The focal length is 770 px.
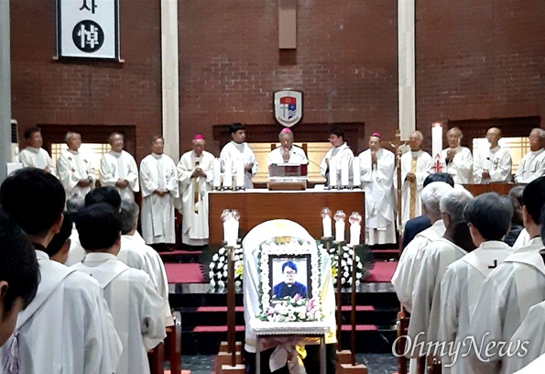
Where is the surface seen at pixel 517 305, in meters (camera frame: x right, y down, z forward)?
(1.02, 0.49, 3.23)

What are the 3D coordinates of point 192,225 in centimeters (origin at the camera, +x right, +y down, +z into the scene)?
(-133, 63, 1289)

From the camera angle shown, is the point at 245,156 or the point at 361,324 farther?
the point at 245,156

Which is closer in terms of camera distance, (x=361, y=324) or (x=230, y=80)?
(x=361, y=324)

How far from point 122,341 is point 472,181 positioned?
937 cm

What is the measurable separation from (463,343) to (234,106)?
11058mm

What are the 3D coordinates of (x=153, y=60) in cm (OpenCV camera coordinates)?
(-218, -231, 1420)

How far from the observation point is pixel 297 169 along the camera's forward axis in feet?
33.9

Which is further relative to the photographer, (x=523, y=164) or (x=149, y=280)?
(x=523, y=164)

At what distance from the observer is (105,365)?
278 cm

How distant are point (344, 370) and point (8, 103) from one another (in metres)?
4.46

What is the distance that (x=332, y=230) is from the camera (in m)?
9.78

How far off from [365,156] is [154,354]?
8.81m

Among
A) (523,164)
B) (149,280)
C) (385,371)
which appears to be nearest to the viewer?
(149,280)

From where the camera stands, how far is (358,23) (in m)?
14.4

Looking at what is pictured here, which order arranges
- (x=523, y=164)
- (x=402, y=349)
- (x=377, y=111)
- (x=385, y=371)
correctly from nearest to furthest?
1. (x=402, y=349)
2. (x=385, y=371)
3. (x=523, y=164)
4. (x=377, y=111)

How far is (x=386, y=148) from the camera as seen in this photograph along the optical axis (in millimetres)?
13804

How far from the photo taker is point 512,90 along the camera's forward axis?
44.0 feet

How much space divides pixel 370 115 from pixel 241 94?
243 centimetres

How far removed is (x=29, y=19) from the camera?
1324 centimetres

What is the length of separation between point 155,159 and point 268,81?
9.39 feet

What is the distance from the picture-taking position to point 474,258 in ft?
12.8

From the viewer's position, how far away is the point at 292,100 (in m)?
14.4
